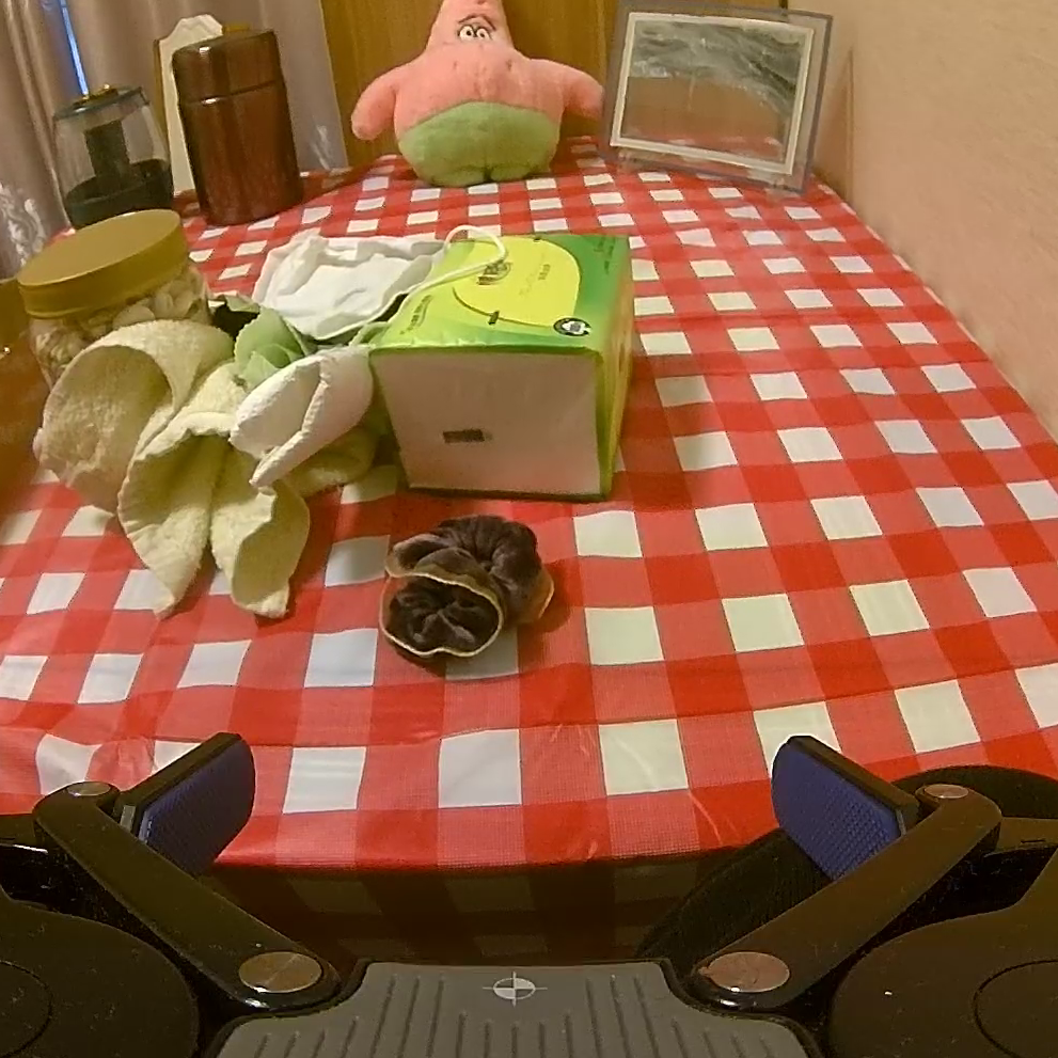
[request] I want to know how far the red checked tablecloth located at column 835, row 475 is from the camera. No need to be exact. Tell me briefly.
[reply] Depth: 354 mm.
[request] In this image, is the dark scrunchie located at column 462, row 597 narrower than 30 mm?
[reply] No.
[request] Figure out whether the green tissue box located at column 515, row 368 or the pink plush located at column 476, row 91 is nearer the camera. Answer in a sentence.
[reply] It's the green tissue box.
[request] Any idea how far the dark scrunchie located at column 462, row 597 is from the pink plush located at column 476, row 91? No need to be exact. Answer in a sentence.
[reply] The distance is about 551 mm.
